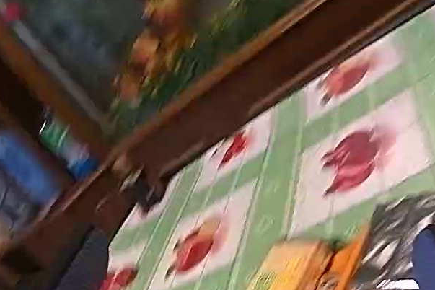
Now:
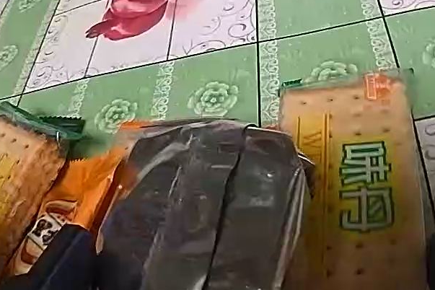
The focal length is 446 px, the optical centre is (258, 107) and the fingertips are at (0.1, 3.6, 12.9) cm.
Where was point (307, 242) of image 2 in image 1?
out of view
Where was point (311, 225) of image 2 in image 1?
out of view
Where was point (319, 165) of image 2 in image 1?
out of view
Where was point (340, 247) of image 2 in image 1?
out of view
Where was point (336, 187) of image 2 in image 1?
out of view
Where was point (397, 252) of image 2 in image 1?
out of view
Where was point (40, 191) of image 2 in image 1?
[319, 272]
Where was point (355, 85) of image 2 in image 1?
out of view
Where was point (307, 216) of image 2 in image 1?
out of view
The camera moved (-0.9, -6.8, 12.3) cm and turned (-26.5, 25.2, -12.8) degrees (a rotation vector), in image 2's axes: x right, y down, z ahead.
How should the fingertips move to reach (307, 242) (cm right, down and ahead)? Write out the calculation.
Match in image 1: out of view, so can't triangulate
Estimated depth ≈ 12.4 cm
Right of the camera ≈ 1.4 cm
Down from the camera ≈ 3.9 cm
From the fingertips = (right, down, depth) − fingertips = (1.4, 3.9, 12.4) − (0.1, 3.6, 12.9) = (1.3, 0.3, -0.5) cm
Between the fingers? yes
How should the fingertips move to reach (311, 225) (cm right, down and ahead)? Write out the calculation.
Match in image 1: out of view, so can't triangulate
Estimated depth ≈ 12.7 cm
Right of the camera ≈ 1.6 cm
Down from the camera ≈ 3.5 cm
From the fingertips = (right, down, depth) − fingertips = (1.6, 3.5, 12.7) − (0.1, 3.6, 12.9) = (1.5, -0.1, -0.2) cm
Between the fingers? yes
